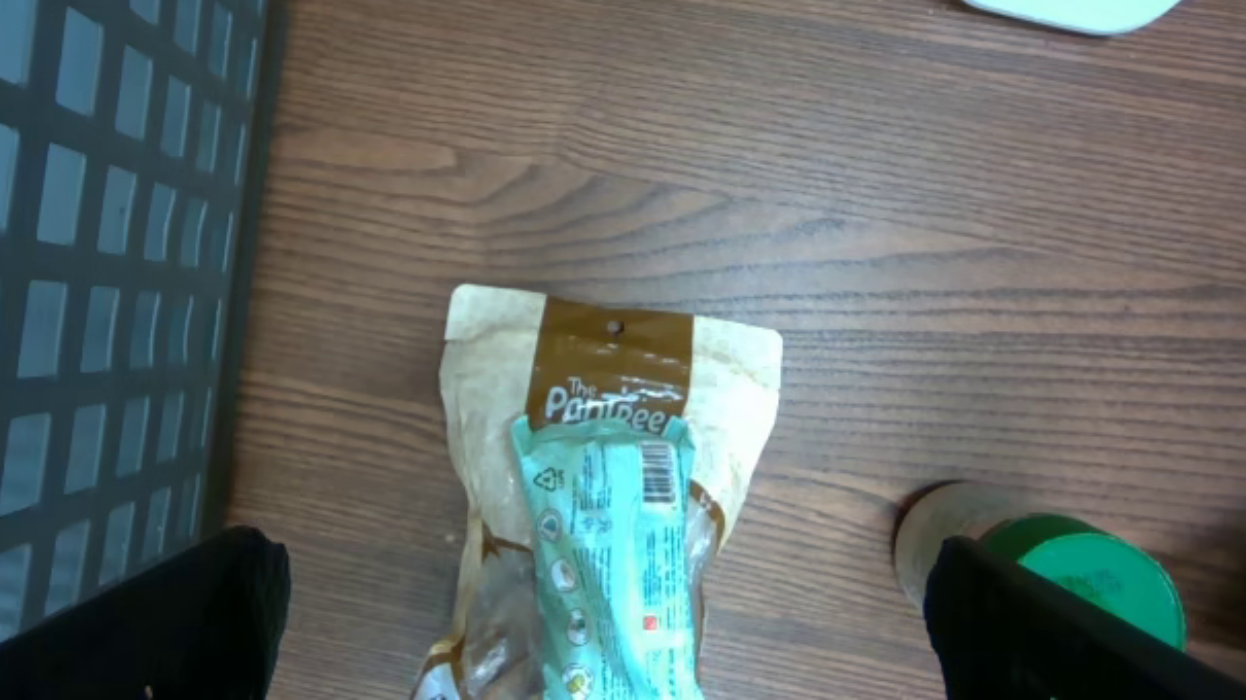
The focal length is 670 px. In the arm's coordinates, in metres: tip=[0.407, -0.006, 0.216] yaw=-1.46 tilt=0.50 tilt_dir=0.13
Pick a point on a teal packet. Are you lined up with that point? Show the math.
Teal packet: at (604, 470)
Where the gripper would land: (600, 430)
Error right in the picture ~ 0.001 m
Error up in the picture ~ -0.014 m
Picture right, in the arm's axes = (cos(yaw), sin(yaw)) = (cos(-1.46), sin(-1.46)) = (0.111, -0.994)
Picture up, in the arm's axes = (-sin(yaw), cos(yaw)) = (0.994, 0.111)
Move = error right * picture right + error up * picture up = 0.001 * (0.111, -0.994) + (-0.014) * (0.994, 0.111) = (-0.014, -0.003) m
Goal = tip + move = (0.407, -0.006) + (-0.014, -0.003) = (0.393, -0.009) m
Distance to move = sqrt((-0.014)**2 + (-0.003)**2) = 0.014 m
Lined up (within 0.02 m)? 0.014 < 0.02, so yes
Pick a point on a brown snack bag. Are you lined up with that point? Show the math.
Brown snack bag: at (559, 361)
Where the gripper would land: (600, 430)
Error right in the picture ~ -0.019 m
Error up in the picture ~ 0.028 m
Picture right, in the arm's axes = (cos(yaw), sin(yaw)) = (cos(-1.46), sin(-1.46)) = (0.111, -0.994)
Picture up, in the arm's axes = (-sin(yaw), cos(yaw)) = (0.994, 0.111)
Move = error right * picture right + error up * picture up = -0.019 * (0.111, -0.994) + 0.028 * (0.994, 0.111) = (0.026, 0.022) m
Goal = tip + move = (0.407, -0.006) + (0.026, 0.022) = (0.433, 0.016) m
Distance to move = sqrt(0.026**2 + 0.022**2) = 0.034 m
Lined up (within 0.02 m)? 0.034 >= 0.02, so no
